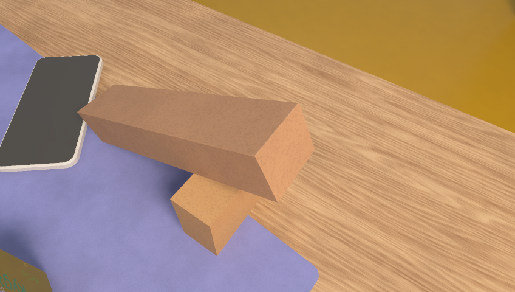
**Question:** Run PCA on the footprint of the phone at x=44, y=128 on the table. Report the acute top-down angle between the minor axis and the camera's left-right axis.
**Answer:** 8°

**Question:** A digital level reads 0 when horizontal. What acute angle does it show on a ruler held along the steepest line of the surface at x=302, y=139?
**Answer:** 64°

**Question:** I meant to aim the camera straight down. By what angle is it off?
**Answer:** 35°

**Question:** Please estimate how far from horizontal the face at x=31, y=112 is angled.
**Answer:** 0°

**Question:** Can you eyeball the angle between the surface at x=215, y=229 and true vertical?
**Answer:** 0°

